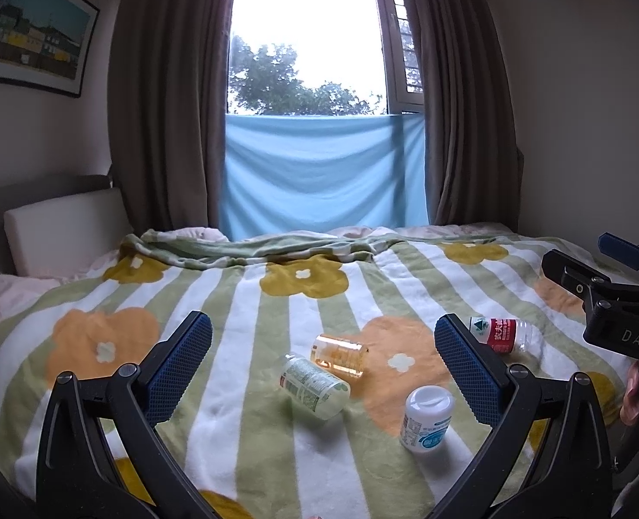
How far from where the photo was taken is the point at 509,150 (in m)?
1.086

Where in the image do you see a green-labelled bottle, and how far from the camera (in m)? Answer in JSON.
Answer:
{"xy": [313, 385], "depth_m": 0.329}

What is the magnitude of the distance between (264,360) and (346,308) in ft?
0.870

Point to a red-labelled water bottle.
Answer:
(502, 335)

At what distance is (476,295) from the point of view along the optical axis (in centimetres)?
64.3

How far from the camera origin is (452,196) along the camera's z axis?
1.180 m

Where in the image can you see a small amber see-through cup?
(340, 354)

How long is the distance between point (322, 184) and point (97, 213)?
1.025 meters

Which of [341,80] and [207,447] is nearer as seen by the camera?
[207,447]

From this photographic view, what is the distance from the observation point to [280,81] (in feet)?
3.670

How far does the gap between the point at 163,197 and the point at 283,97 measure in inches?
29.64

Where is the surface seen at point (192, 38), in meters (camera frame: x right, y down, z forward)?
(-0.556, -0.940, 0.749)

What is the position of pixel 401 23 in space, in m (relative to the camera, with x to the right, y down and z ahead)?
(0.480, -1.373, 1.045)

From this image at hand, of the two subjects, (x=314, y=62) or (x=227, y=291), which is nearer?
(x=227, y=291)

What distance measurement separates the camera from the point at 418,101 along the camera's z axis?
3.919ft

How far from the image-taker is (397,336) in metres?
0.545

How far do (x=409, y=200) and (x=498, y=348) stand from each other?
3.474 ft

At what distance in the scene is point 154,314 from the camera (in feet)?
1.765

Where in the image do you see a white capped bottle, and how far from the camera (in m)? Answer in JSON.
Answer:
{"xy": [425, 419], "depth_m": 0.228}

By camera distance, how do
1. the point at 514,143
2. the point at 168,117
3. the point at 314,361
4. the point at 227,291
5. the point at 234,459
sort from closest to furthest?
the point at 234,459 → the point at 314,361 → the point at 227,291 → the point at 168,117 → the point at 514,143

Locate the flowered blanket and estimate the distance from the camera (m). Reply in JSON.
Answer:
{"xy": [255, 427], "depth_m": 0.321}

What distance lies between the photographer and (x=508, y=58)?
2.869ft
